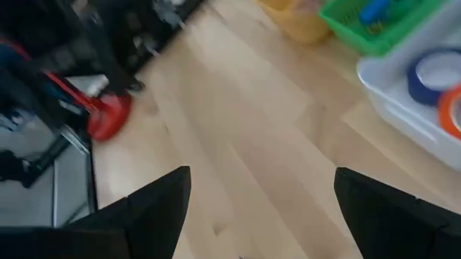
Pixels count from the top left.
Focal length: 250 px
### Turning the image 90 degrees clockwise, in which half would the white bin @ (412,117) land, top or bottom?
bottom

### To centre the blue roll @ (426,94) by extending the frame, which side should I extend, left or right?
right

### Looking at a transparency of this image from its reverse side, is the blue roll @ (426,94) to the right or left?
left

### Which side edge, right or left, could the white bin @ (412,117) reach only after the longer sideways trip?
left

